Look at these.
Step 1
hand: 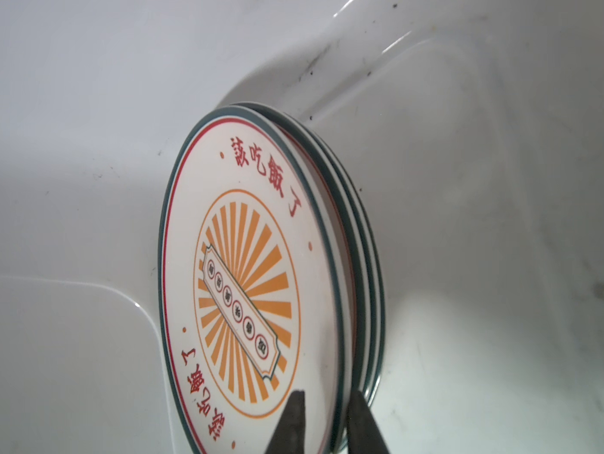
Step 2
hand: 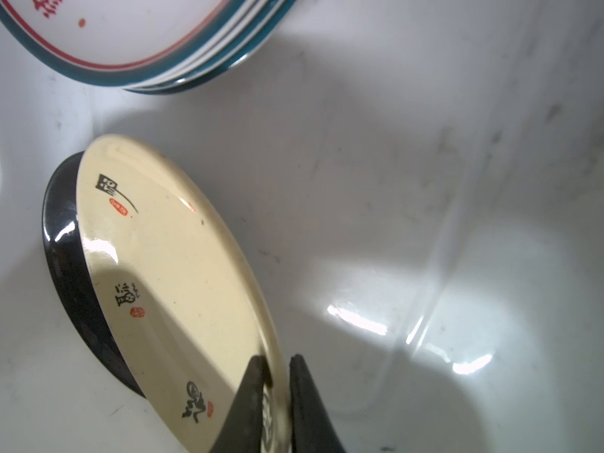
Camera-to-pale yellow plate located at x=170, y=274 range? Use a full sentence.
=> The pale yellow plate located at x=170, y=274 is at a depth of 142mm.
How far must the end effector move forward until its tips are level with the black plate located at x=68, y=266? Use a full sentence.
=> In the gripper's forward direction, the gap from the tips to the black plate located at x=68, y=266 measures 75mm.
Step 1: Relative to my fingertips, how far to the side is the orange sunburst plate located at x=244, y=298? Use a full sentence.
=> The horizontal offset in the image from the tool tip to the orange sunburst plate located at x=244, y=298 is 40mm to the left.
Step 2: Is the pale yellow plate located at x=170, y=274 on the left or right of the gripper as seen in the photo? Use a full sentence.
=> Relative to the end effector, the pale yellow plate located at x=170, y=274 falls on the left.
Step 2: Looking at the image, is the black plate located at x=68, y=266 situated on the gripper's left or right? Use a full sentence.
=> With respect to the fingers, the black plate located at x=68, y=266 is located on the left.
